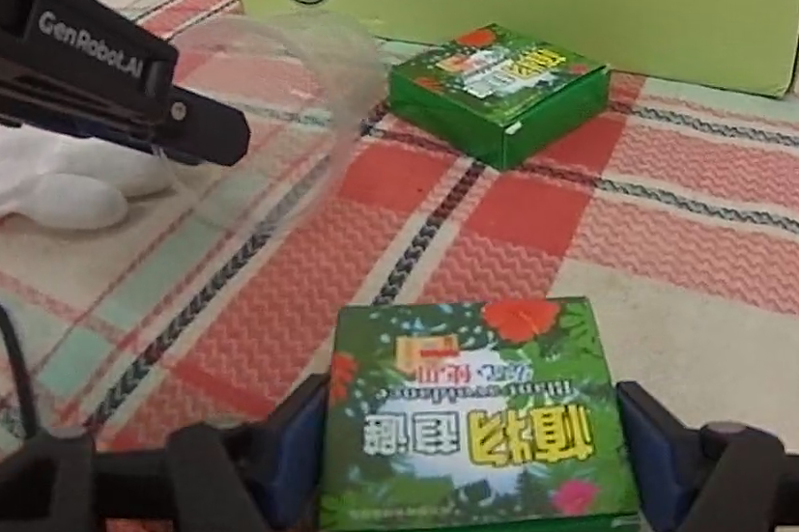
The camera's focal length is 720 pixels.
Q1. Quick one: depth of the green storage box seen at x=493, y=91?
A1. 254 mm.

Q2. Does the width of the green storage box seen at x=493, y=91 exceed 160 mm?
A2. No.

